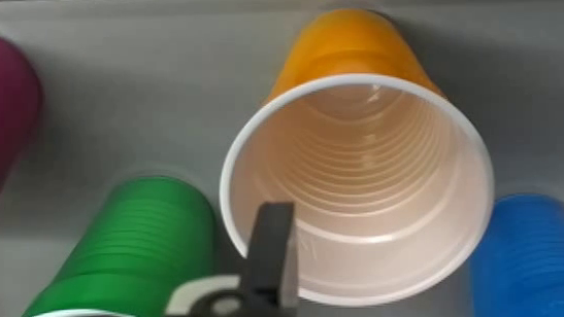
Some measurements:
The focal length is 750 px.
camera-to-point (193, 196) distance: 39.1 centimeters
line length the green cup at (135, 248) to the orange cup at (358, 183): 10.0 centimeters
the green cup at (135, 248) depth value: 33.2 centimeters
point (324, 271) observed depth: 28.5 centimeters
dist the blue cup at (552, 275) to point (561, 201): 8.3 centimeters
